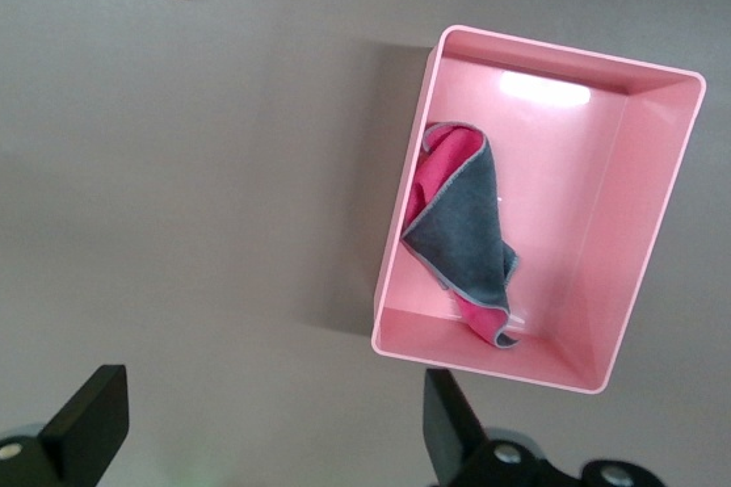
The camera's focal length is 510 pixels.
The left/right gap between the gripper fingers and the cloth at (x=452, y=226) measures 165 mm to the right.
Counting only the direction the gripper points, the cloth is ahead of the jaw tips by 390 mm.
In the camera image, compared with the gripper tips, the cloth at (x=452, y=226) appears higher.
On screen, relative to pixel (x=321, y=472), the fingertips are higher.
